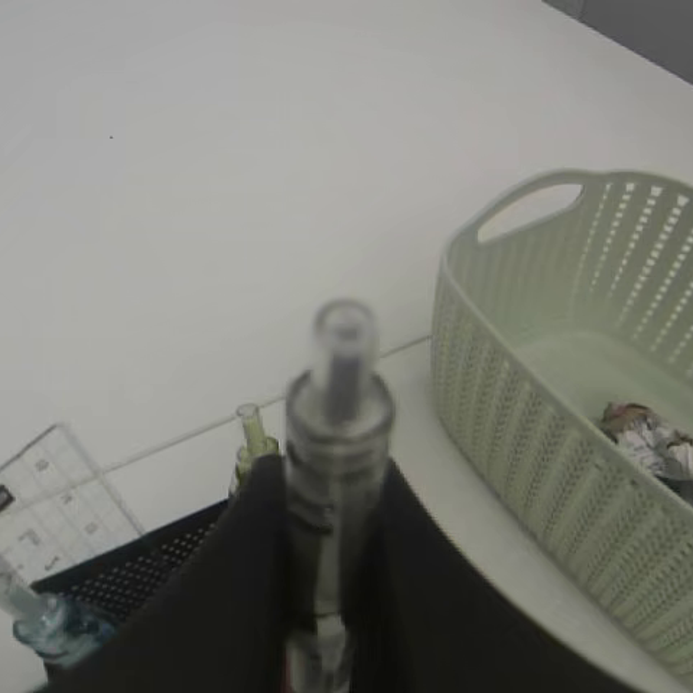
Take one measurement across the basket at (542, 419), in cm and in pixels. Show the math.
Actual size ≈ 19.0 cm
Edge pixels: (602, 173), (602, 609)
Size in pixels = 609 - 173 = 436 px
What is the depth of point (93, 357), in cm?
35.7
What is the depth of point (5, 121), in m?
0.502
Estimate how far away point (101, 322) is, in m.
0.374
